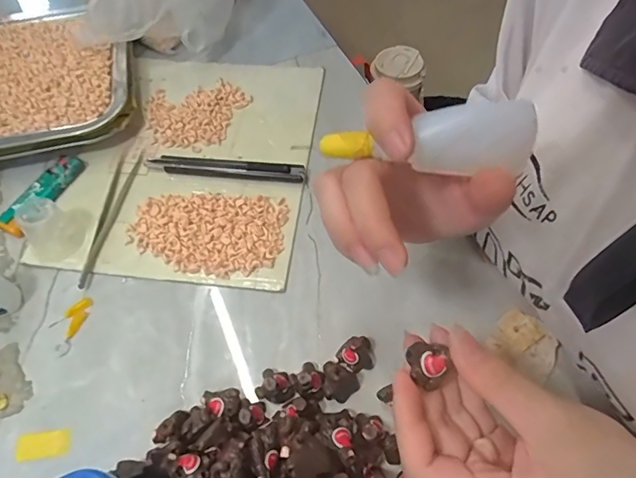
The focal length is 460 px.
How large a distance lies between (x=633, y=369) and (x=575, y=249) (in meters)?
0.061

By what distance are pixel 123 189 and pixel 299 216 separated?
147 mm

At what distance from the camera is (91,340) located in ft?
1.026

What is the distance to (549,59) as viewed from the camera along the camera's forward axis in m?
0.248

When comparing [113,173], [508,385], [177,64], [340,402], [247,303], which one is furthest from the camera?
[177,64]

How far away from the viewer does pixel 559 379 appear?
0.287m

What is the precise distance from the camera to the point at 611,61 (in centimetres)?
19.5

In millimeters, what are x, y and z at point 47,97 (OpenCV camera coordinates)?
(-237, -124, 403)

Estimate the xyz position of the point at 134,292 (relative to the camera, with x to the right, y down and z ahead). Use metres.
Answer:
(-0.133, 0.039, 0.332)

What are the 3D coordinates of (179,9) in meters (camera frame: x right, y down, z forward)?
(-0.122, -0.202, 0.406)

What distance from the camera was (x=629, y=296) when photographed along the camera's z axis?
20.7cm

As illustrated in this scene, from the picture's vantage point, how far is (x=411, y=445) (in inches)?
7.55

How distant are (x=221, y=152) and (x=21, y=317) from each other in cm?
19.6

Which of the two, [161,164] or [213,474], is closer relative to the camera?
[213,474]

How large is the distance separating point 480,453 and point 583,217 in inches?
4.78

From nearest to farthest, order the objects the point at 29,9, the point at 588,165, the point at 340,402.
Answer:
the point at 588,165, the point at 340,402, the point at 29,9

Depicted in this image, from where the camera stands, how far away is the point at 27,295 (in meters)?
0.330

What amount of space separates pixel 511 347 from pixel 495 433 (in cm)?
9.0

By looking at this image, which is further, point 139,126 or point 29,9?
point 29,9

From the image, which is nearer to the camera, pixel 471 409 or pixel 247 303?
pixel 471 409

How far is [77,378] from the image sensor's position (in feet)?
0.981

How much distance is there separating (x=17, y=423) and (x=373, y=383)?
0.733 ft

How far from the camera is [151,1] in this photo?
400 mm
